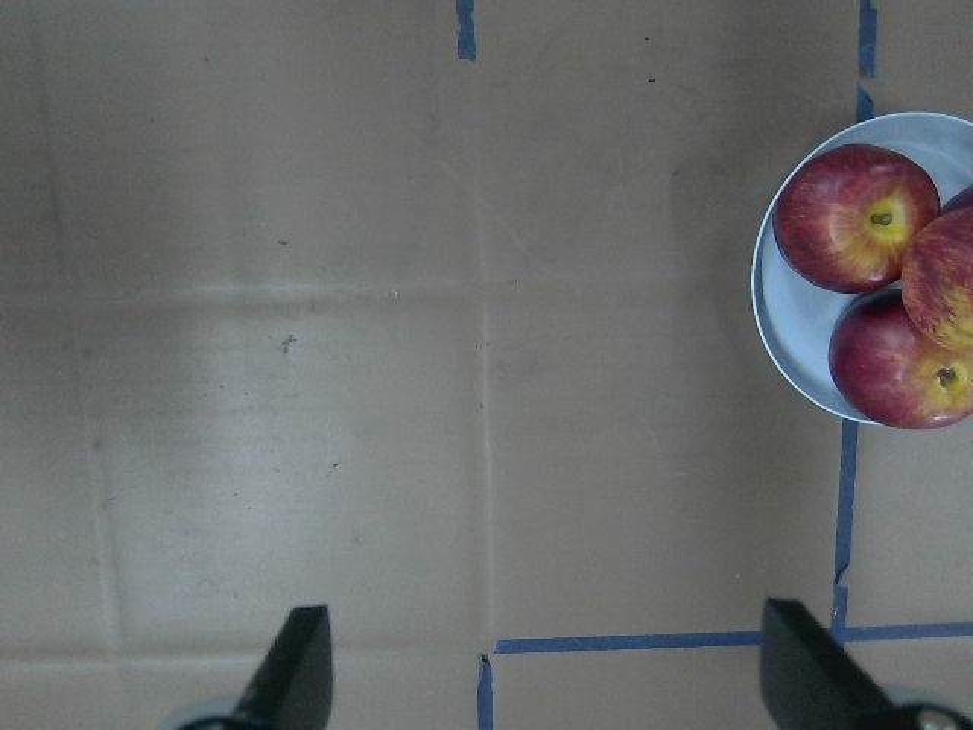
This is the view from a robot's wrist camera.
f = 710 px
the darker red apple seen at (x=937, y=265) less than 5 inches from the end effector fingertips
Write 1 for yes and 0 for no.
0
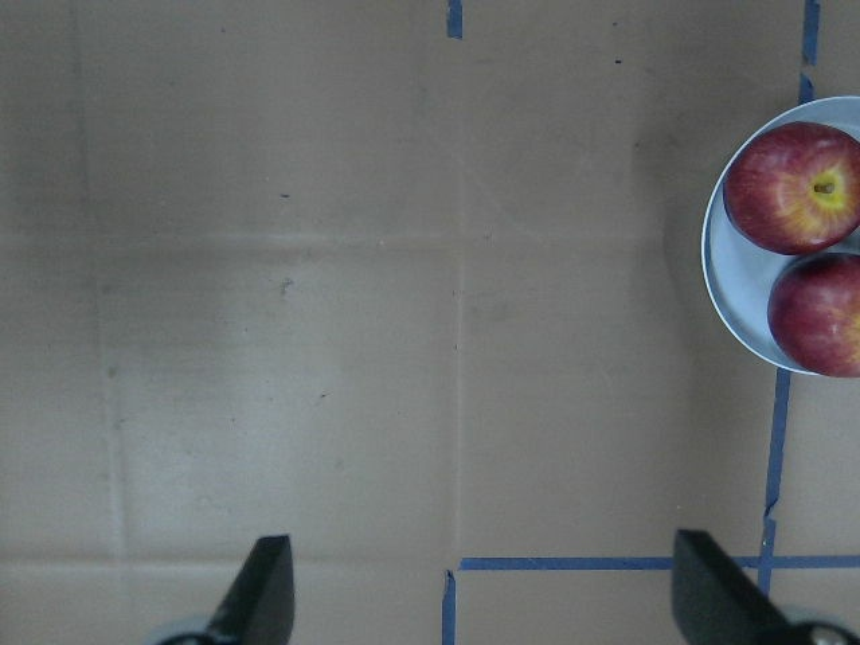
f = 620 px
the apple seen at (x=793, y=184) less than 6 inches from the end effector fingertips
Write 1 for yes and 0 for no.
0
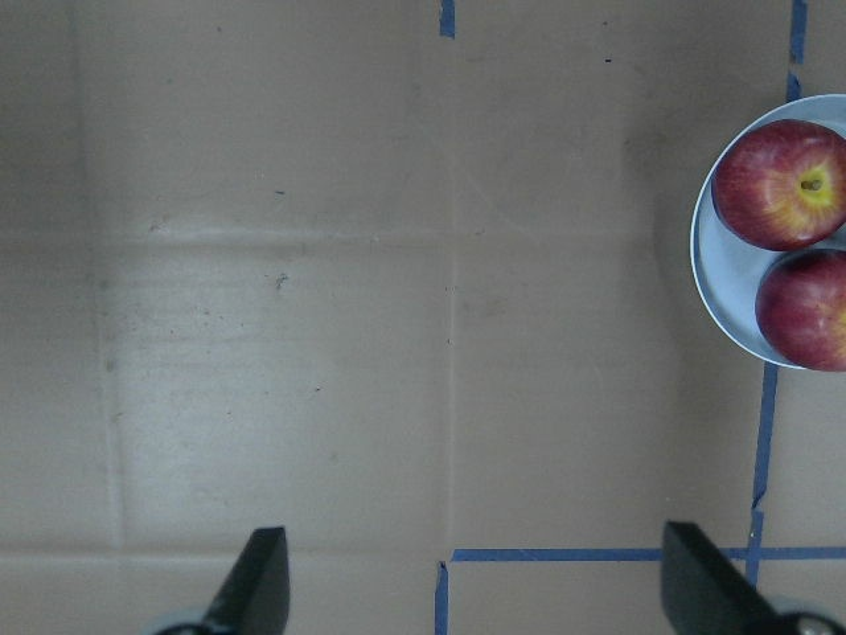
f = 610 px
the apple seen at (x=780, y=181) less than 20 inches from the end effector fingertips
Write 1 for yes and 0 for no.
1
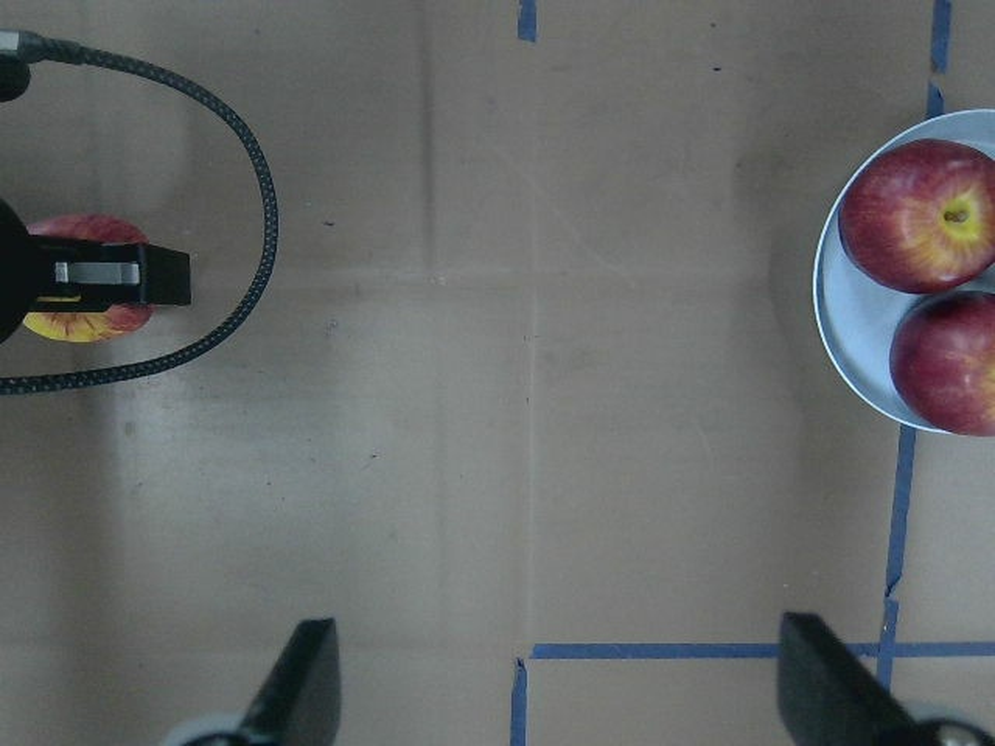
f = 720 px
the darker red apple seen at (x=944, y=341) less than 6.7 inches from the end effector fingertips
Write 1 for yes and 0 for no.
0
